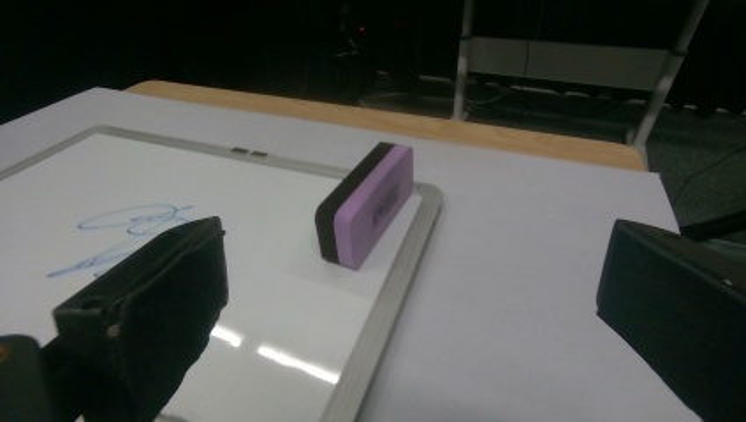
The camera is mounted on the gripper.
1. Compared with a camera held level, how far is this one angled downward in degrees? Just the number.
39
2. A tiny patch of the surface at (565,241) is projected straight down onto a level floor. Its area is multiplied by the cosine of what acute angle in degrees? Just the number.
0
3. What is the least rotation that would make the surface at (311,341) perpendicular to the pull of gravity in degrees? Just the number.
1
